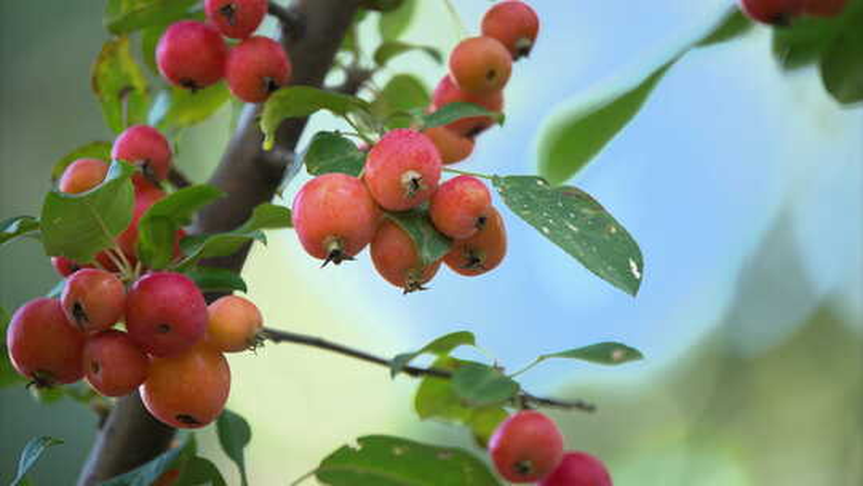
How far is the green leaf at pixel (576,227) from me, looking through this camera? No need to be exact. Answer: Approximately 17 inches
How much further from the lens than the spot at pixel (430,227) is the spot at pixel (317,26)? No need to be exact. Answer: Approximately 4 inches
How much distance separates the camera from the small red fruit at pixel (334,216)? No need to be exact. Answer: Approximately 17 inches
